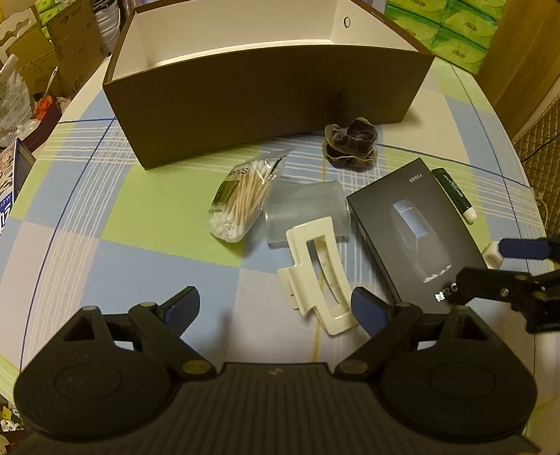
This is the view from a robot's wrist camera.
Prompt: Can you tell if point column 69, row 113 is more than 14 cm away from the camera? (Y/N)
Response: Y.

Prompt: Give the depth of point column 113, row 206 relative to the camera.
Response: 24.2 cm.

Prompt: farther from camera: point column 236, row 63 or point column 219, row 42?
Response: Point column 219, row 42.

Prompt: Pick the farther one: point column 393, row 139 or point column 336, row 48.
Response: Point column 393, row 139.

